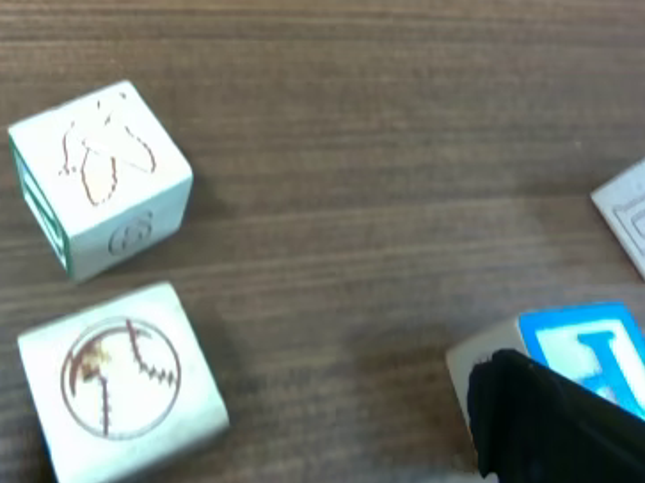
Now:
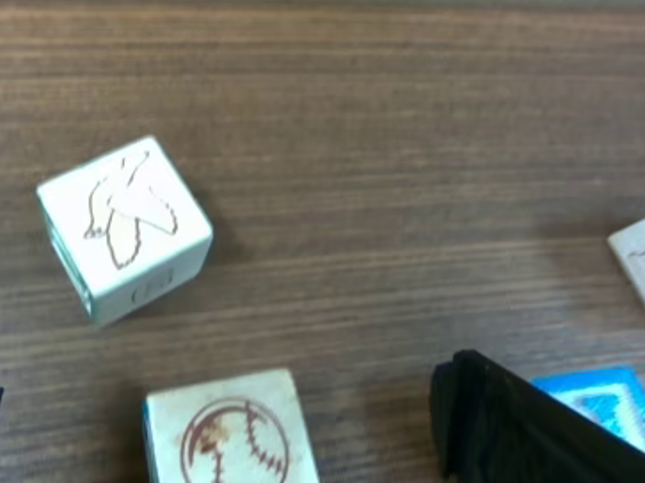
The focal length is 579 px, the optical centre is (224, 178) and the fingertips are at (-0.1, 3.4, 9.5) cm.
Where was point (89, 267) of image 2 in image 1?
[64, 205]
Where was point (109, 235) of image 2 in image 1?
[84, 173]
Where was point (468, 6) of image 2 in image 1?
out of view
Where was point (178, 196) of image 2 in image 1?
[156, 136]
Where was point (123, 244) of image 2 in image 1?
[99, 183]
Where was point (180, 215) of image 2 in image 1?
[158, 155]
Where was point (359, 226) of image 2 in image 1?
[342, 185]
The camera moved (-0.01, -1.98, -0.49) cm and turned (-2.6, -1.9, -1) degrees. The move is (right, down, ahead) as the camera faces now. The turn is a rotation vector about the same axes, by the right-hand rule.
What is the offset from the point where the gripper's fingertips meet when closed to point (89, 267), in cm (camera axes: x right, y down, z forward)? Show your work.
Match in image 1: (64, 205)
Lens distortion: small
Corrected for the turn = (64, 205) rotated by (2.6, 1.9, 1) degrees = (84, 176)
Parallax in y = 176 − 267 = -91 px
Pixels from centre = 176 − 178 = -2 px
Depth = (focal length × move down − pixels from centre × move ahead) / parallax = (579 × (-1.98) − (-2) × (-0.49)) / (-91) = (-1146.42 − 0.98) / (-91) = -1147.4 / (-91) = 12.6 cm
Right of the camera = (x − centre x) × depth / focal length = (89 − 224) × 12.6 / 579 = -2.9 cm
Down from the camera = (y − centre y) × depth / focal length = (267 − 178) × 12.6 / 579 = 1.9 cm
From the fingertips = (right, down, depth) − fingertips = (-2.9, 1.9, 12.6) − (-0.1, 3.4, 9.5) = (-2.8, -1.5, 3.1) cm
If I closed now, would that point be between the fingertips? no
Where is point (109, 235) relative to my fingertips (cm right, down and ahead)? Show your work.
Match in image 1: (84, 173)
Lens distortion: small
Corrected for the turn = (84, 173) rotated by (2.6, 1.9, 1) degrees = (104, 145)
Parallax in y = 145 − 235 = -90 px
Pixels from centre = 145 − 178 = -33 px
Depth = (focal length × move down − pixels from centre × move ahead) / parallax = (579 × (-1.98) − (-33) × (-0.49)) / (-90) = (-1146.42 − 16.17) / (-90) = -1162.59 / (-90) = 12.9 cm
Right of the camera = (x − centre x) × depth / focal length = (109 − 224) × 12.9 / 579 = -2.6 cm
Down from the camera = (y − centre y) × depth / focal length = (235 − 178) × 12.9 / 579 = 1.3 cm
From the fingertips = (right, down, depth) − fingertips = (-2.6, 1.3, 12.9) − (-0.1, 3.4, 9.5) = (-2.5, -2.1, 3.4) cm
If I closed now, would that point be between the fingertips? no
